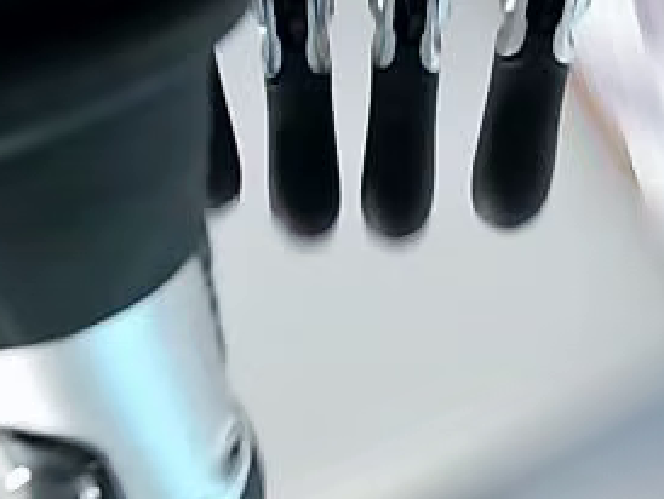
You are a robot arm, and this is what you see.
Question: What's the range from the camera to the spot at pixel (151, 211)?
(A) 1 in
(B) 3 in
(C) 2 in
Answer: (B)

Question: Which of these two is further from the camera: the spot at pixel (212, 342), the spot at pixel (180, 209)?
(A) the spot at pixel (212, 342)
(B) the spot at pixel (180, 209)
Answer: (A)

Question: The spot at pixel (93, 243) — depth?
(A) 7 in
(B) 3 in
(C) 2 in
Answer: (B)

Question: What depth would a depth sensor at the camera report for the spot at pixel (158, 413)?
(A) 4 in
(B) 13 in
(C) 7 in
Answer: (A)

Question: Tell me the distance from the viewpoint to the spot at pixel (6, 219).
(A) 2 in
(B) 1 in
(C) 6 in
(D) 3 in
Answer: (D)

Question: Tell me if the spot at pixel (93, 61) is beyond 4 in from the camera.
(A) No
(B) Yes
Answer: (A)

